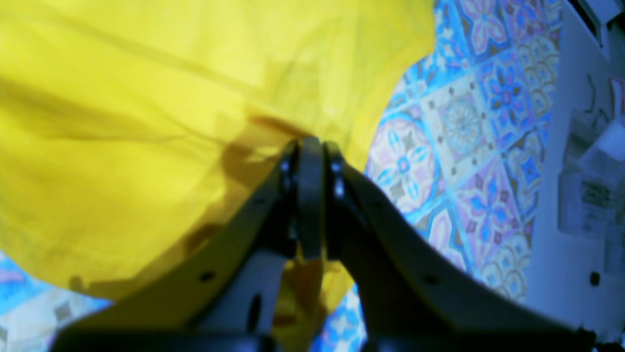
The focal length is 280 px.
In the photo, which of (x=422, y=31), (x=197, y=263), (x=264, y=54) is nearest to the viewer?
(x=197, y=263)

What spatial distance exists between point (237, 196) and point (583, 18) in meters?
0.62

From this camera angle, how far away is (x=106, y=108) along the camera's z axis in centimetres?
14.8

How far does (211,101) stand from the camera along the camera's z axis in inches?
6.73

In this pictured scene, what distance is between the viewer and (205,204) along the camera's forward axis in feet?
0.54

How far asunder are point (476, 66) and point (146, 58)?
12.14 inches

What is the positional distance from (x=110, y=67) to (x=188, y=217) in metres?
0.09

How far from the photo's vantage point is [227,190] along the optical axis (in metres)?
0.17

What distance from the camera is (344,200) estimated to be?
8.9 cm

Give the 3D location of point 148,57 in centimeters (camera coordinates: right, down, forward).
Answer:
(-9.2, -6.7, 15.8)

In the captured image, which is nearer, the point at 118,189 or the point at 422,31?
the point at 118,189

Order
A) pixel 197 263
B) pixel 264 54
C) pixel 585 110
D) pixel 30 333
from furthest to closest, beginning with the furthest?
pixel 585 110 > pixel 264 54 > pixel 30 333 > pixel 197 263

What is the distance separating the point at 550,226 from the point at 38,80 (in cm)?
49.2

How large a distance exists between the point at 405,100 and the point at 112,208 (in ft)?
0.75

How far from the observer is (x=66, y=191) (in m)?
0.14

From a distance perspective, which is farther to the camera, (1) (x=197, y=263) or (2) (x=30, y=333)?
(2) (x=30, y=333)

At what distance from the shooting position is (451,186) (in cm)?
26.6

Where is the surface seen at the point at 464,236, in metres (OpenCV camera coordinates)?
(0.148, 0.059, 0.269)

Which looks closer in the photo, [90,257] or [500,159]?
[90,257]

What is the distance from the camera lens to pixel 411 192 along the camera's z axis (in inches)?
9.56

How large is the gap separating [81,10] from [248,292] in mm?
175

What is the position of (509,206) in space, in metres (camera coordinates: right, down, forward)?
(0.221, 0.034, 0.306)

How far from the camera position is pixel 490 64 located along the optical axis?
0.31 m
